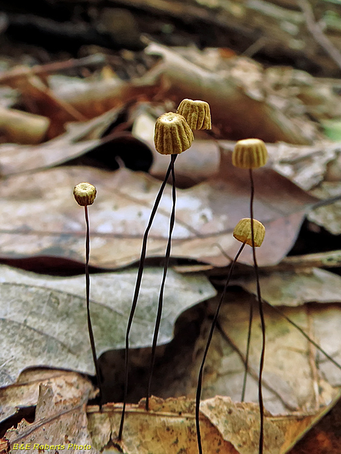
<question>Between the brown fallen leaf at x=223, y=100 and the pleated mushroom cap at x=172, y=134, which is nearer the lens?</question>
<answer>the pleated mushroom cap</answer>
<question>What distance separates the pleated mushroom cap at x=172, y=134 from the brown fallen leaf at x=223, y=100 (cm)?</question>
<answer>9.2 cm</answer>
